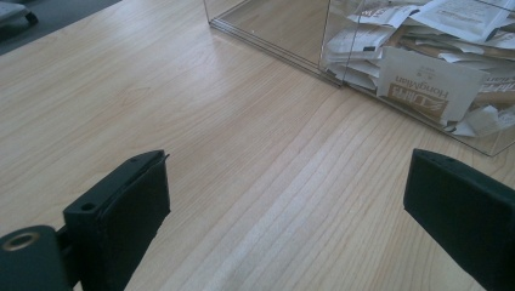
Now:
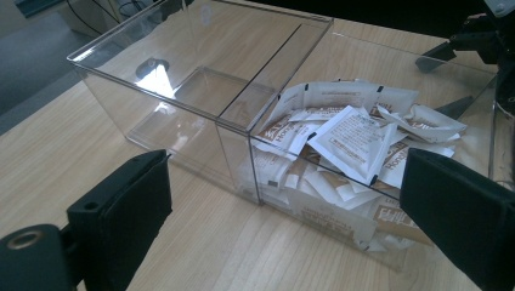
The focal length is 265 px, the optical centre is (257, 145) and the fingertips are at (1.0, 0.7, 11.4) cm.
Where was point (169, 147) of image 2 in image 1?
[255, 32]
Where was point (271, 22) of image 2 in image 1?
out of view
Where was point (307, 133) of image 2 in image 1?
[409, 10]
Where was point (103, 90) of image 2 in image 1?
out of view
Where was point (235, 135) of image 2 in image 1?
out of view
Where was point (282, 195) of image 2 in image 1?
[373, 69]
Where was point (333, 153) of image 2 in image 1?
[440, 22]
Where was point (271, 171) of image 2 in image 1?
[368, 39]
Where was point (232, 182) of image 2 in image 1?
[316, 65]
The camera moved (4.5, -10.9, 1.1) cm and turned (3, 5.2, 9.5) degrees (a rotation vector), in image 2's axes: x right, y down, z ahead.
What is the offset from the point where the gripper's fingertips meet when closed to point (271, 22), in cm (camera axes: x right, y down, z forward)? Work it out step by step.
Match in image 1: out of view, so can't triangulate
Depth by eye ≈ 27.5 cm
Right of the camera = (x - centre x) * depth / focal length = (271 - 257) * 27.5 / 265 = 1.5 cm
Down from the camera = (y - centre y) * depth / focal length = (22 - 145) * 27.5 / 265 = -12.8 cm
Offset = (right, down, depth) - fingertips = (1.5, -12.8, 27.5) - (1.0, 0.7, 11.4) = (0.5, -13.5, 16.1) cm
Would the fingertips close on that exact spot? no
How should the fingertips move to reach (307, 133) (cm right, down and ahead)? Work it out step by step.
Match in image 1: (409, 10)
Lens distortion: small
Without the rotation = (409, 10) rotated by (-3, -5.2, -9.5) degrees = (354, 13)
Disparity in y = 13 - 133 = -120 px
Pixels from centre = 13 - 145 = -132 px
Depth = (focal length * move down - pixels from centre * move ahead) / disparity = (265 * (-10.9) - (-132) * 1.1) / (-120) = (-2888.5 - (-145.2)) / (-120) = -2743.3 / (-120) = 22.9 cm
Right of the camera = (x - centre x) * depth / focal length = (307 - 257) * 22.9 / 265 = 4.3 cm
Down from the camera = (y - centre y) * depth / focal length = (133 - 145) * 22.9 / 265 = -1.0 cm
Offset = (right, down, depth) - fingertips = (4.3, -1.0, 22.9) - (1.0, 0.7, 11.4) = (3.3, -1.7, 11.5) cm
Would the fingertips close on that exact spot? no
